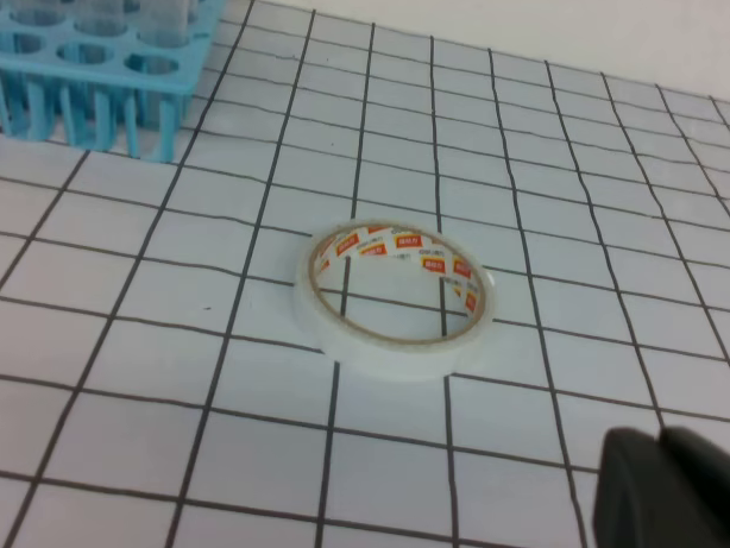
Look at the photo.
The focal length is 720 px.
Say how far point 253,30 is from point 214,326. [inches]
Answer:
About 10.6in.
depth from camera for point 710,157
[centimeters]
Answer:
About 48.5cm.
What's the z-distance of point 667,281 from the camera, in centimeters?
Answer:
About 36.9cm.
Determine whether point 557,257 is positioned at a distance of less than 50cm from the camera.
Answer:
Yes.
